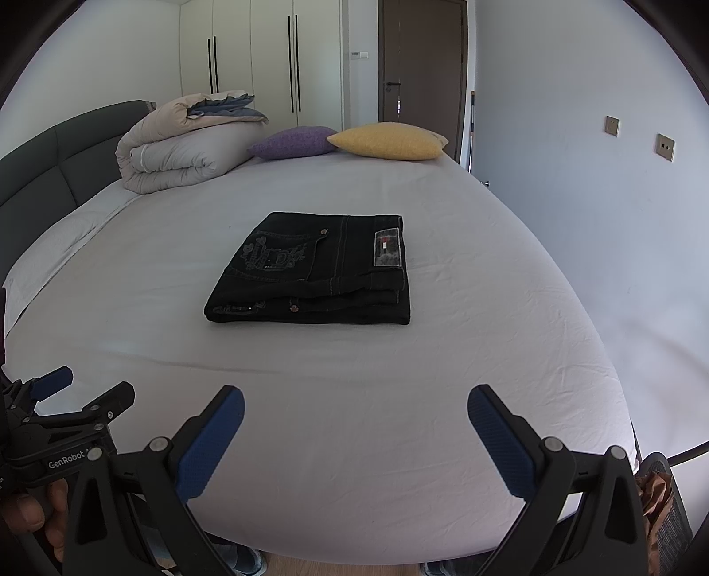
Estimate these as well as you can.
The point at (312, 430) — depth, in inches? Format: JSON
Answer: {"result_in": 8.3}
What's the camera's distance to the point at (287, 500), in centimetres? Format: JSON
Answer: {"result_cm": 16.5}
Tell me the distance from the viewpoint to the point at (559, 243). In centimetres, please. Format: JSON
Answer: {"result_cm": 110.9}
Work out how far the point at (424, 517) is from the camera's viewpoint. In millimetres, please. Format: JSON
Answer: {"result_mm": 152}
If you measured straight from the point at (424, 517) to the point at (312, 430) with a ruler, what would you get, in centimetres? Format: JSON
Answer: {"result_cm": 11.9}
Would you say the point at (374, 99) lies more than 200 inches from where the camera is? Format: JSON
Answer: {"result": false}
